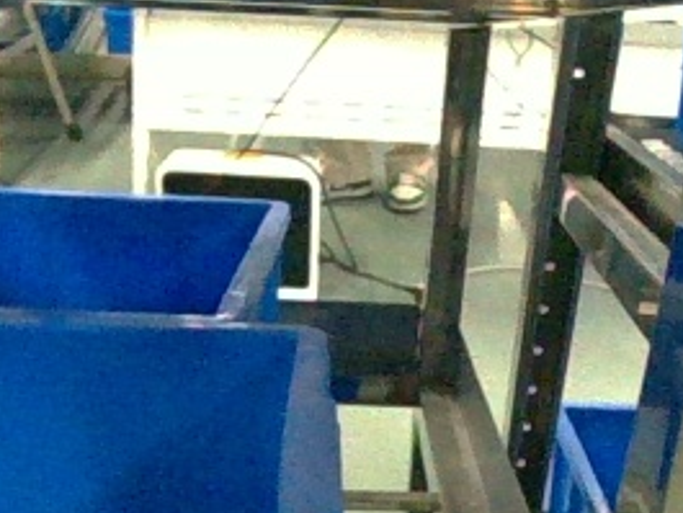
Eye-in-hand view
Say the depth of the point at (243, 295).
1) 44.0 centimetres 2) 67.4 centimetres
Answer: 2) 67.4 centimetres
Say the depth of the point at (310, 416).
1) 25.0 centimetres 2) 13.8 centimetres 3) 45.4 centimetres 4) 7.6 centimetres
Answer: 3) 45.4 centimetres
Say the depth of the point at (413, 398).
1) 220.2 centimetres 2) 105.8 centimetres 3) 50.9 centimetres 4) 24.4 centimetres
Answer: 2) 105.8 centimetres
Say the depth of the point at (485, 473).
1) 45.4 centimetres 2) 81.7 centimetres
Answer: 2) 81.7 centimetres
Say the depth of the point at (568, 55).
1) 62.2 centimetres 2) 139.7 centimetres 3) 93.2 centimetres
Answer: 3) 93.2 centimetres
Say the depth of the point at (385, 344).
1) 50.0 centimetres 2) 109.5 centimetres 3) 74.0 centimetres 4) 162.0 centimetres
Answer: 2) 109.5 centimetres
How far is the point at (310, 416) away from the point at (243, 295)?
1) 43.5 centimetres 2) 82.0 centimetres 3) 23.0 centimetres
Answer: 3) 23.0 centimetres
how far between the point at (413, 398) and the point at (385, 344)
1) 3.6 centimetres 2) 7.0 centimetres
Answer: 2) 7.0 centimetres
